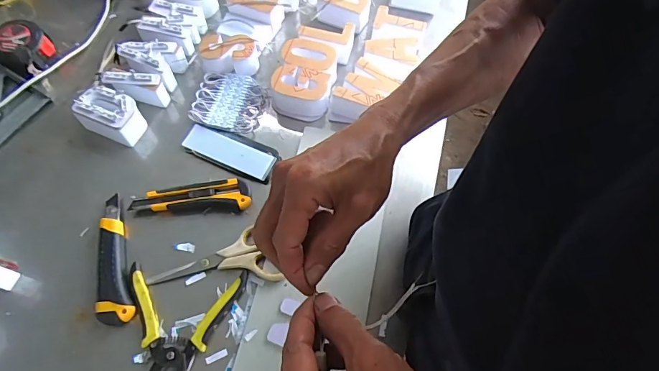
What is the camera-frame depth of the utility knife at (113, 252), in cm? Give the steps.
Edges: (107, 200), (124, 324)
Physical size parallel to the image plane ≈ 15.6 cm
Size in pixels = √((124 - 107)² + (324 - 200)²) = 125 px
Focal length ≈ 400 px
Distance from the camera = focal length · physical size / size in pixels = 400 · 15.6 / 125 = 49.9 cm
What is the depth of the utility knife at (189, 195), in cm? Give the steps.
Edges: (132, 200), (252, 198)
Physical size parallel to the image plane ≈ 16.2 cm
Size in pixels = √((252 - 132)² + (200 - 198)²) = 120 px
Distance from the camera = focal length · physical size / size in pixels = 400 · 16.2 / 120 = 54.0 cm
